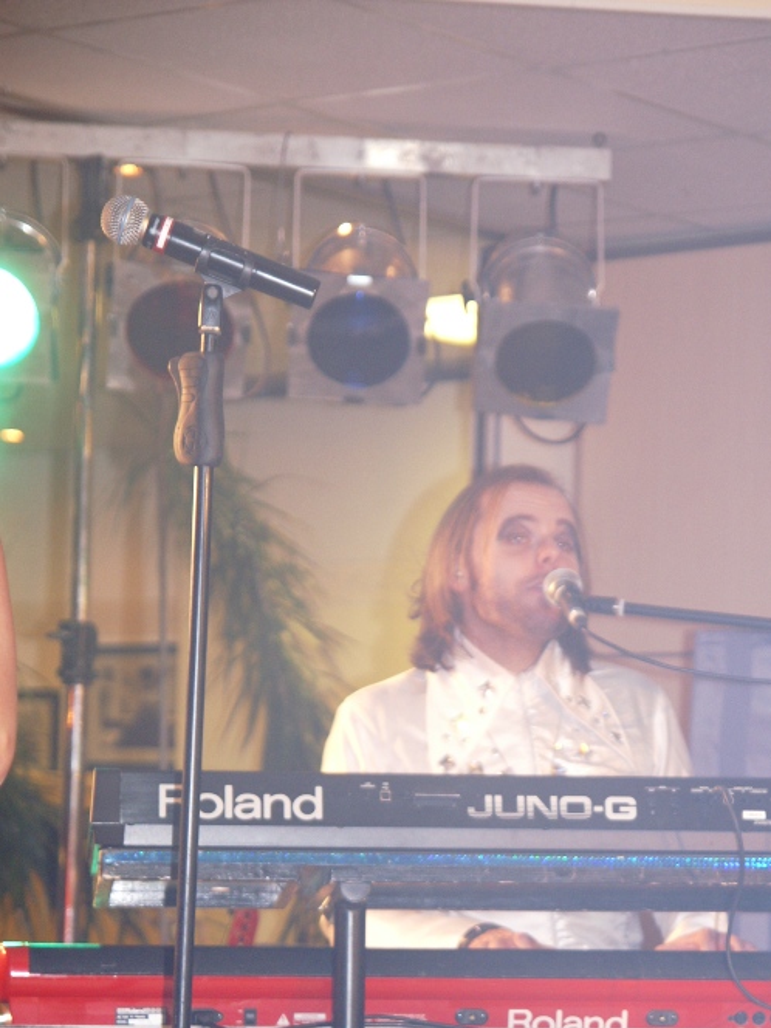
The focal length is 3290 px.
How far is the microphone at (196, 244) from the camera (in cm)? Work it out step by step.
Opposite edges: (101, 211), (315, 298)
Actual size across the line of sight ~ 23.6 cm
Size in pixels = sqrt((315 - 101)**2 + (298 - 211)**2) = 231 px
Distance = focal length * actual size / size in pixels = 3290 * 23.6 / 231 = 336.1 cm
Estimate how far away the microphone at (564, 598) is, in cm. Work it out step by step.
Opposite edges: (544, 577), (586, 625)
Actual size across the line of sight ~ 7.9 cm
Size in pixels = sqrt((586 - 544)**2 + (625 - 577)**2) = 64 px
Distance = focal length * actual size / size in pixels = 3290 * 7.9 / 64 = 406.1 cm
